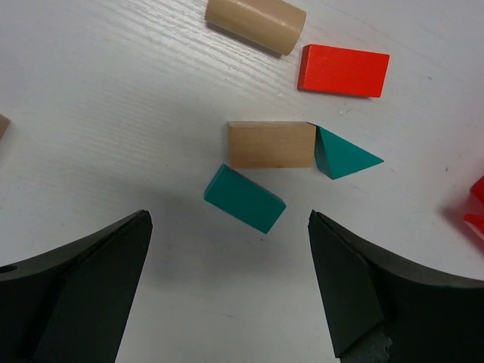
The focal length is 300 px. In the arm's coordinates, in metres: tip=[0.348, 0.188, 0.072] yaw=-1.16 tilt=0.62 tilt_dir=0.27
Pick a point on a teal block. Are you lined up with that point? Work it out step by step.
Teal block: at (231, 192)
Where the gripper would land if lowered vertically: (225, 194)
Offset right in the picture ≈ 0.003 m
Offset up in the picture ≈ 0.001 m
Picture right, in the arm's axes = (cos(yaw), sin(yaw)) = (cos(-1.16), sin(-1.16)) = (0.399, -0.917)
Picture up, in the arm's axes = (-sin(yaw), cos(yaw)) = (0.917, 0.399)
Move = offset right · picture right + offset up · picture up = 0.003 · (0.399, -0.917) + 0.001 · (0.917, 0.399) = (0.002, -0.002) m
New position = tip + move = (0.348, 0.188) + (0.002, -0.002) = (0.350, 0.186) m
Length of the move = √(0.002² + (-0.002)²) = 0.003 m
Lined up (within 0.02 m)? 0.003 < 0.02, so yes
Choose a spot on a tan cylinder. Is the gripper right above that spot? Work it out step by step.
Tan cylinder: at (271, 23)
Where the gripper would land if lowered vertically: (225, 194)
Offset right in the picture ≈ 0.023 m
Offset up in the picture ≈ 0.097 m
Picture right, in the arm's axes = (cos(yaw), sin(yaw)) = (cos(-1.16), sin(-1.16)) = (0.399, -0.917)
Picture up, in the arm's axes = (-sin(yaw), cos(yaw)) = (0.917, 0.399)
Move = offset right · picture right + offset up · picture up = 0.023 · (0.399, -0.917) + 0.097 · (0.917, 0.399) = (0.098, 0.018) m
New position = tip + move = (0.348, 0.188) + (0.098, 0.018) = (0.446, 0.206) m
Length of the move = √(0.098² + 0.018²) = 0.100 m
Lined up (within 0.02 m)? 0.100 ≥ 0.02, so no
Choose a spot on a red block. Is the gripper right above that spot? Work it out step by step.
Red block: at (331, 69)
Where the gripper would land if lowered vertically: (225, 194)
Offset right in the picture ≈ 0.061 m
Offset up in the picture ≈ 0.076 m
Picture right, in the arm's axes = (cos(yaw), sin(yaw)) = (cos(-1.16), sin(-1.16)) = (0.399, -0.917)
Picture up, in the arm's axes = (-sin(yaw), cos(yaw)) = (0.917, 0.399)
Move = offset right · picture right + offset up · picture up = 0.061 · (0.399, -0.917) + 0.076 · (0.917, 0.399) = (0.094, -0.026) m
New position = tip + move = (0.348, 0.188) + (0.094, -0.026) = (0.442, 0.162) m
Length of the move = √(0.094² + (-0.026)²) = 0.098 m
Lined up (within 0.02 m)? 0.098 ≥ 0.02, so no
